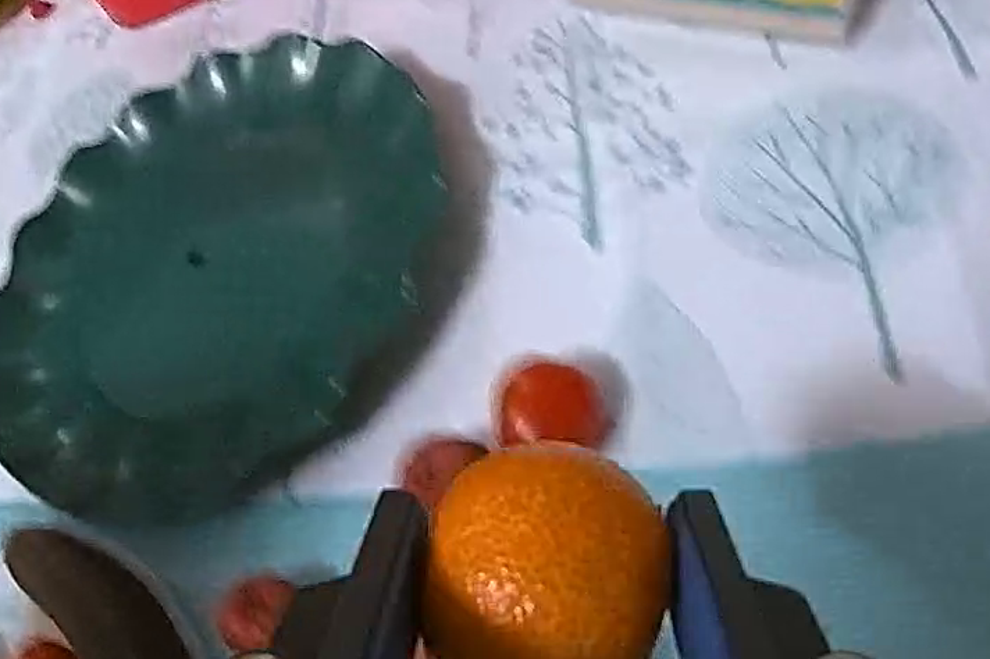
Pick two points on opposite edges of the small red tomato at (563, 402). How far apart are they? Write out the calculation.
Real size ≈ 3.3 cm
Endpoints: (494, 401), (605, 403)
Apparent size = √((605 − 494)² + (403 − 401)²) = 111 px
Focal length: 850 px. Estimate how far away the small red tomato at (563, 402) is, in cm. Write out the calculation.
Depth = focal length × real size ÷ apparent size = 850 × 3.3 ÷ 111 = 25.3 cm
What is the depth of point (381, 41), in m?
0.409
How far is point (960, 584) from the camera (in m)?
0.211
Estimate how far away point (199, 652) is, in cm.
26.0
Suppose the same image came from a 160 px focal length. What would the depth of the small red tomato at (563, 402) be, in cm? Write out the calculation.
Depth = focal length × real size ÷ apparent size = 160 × 3.3 ÷ 111 = 4.8 cm
